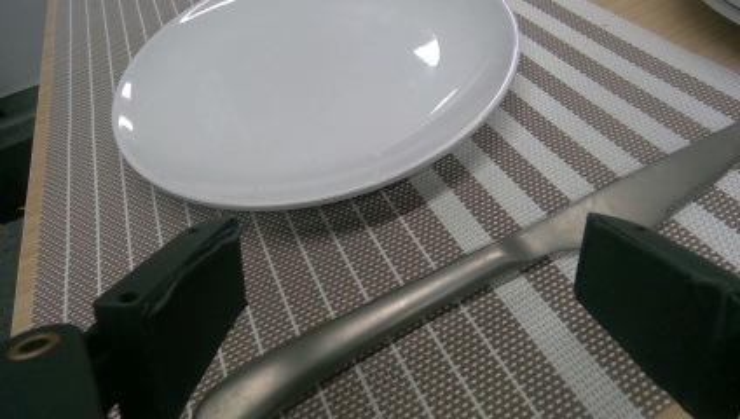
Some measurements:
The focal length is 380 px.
Prompt: What's the distance from my viewpoint to the white plate @ (313, 96)? Answer in inches. Answer in JSON.
Response: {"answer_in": 7.4}

Prompt: Pixel (459, 201) or pixel (545, 109), farther from camera? Answer in JSON.
Response: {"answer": "pixel (545, 109)"}

Prompt: Say the depth of pixel (623, 180). Answer in inches. Answer in JSON.
Response: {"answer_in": 5.4}

